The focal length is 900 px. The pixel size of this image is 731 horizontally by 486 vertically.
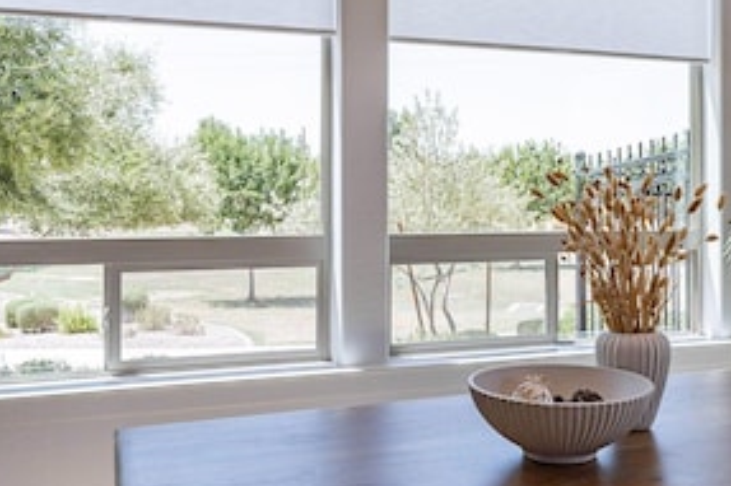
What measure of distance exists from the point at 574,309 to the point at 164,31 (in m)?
1.82

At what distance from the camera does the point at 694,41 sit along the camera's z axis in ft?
11.6

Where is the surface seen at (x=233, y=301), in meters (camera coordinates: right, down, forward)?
(-0.44, 0.19, 3.14)

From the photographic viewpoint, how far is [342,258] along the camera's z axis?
3.13m

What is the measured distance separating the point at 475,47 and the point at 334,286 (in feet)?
3.31

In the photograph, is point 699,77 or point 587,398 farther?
point 699,77

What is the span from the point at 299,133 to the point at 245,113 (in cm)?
20

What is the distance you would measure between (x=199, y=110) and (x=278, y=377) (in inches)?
36.4

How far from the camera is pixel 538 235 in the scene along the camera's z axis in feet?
11.2

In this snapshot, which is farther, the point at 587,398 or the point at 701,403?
the point at 701,403

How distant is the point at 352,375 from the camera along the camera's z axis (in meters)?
3.09

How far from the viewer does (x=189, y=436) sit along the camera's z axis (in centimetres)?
178

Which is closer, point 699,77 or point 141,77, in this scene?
point 141,77

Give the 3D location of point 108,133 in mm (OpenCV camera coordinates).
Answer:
(-820, -358, 2997)

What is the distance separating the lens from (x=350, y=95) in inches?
122

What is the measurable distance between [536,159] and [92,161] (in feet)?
5.17

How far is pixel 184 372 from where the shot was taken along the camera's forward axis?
10.1ft

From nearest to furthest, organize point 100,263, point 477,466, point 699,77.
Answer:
point 477,466 < point 100,263 < point 699,77

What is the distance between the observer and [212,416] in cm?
296

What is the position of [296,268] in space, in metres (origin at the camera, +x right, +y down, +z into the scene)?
(-0.23, 0.09, 3.20)

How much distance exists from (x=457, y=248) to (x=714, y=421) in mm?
1577

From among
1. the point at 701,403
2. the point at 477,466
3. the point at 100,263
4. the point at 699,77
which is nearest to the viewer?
the point at 477,466

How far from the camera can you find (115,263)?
3012 mm
